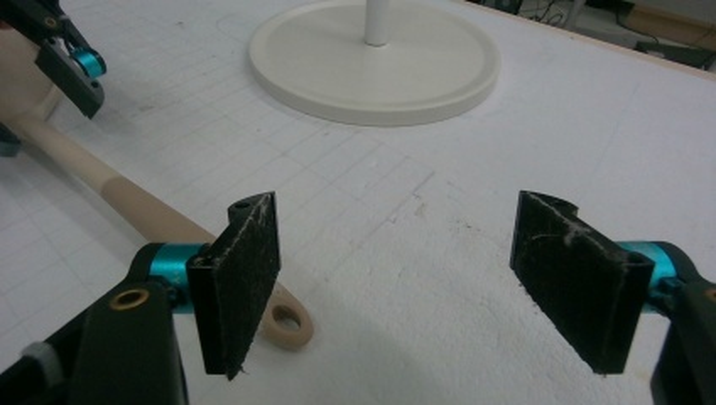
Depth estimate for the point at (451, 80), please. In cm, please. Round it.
About 27 cm from the camera.

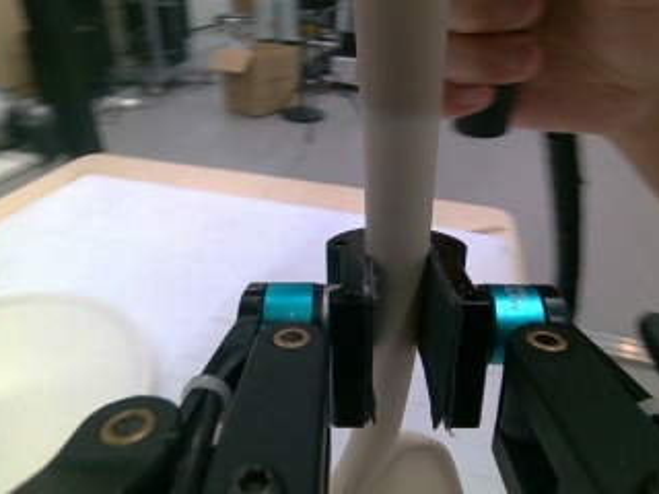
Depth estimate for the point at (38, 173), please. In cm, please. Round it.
About 199 cm from the camera.

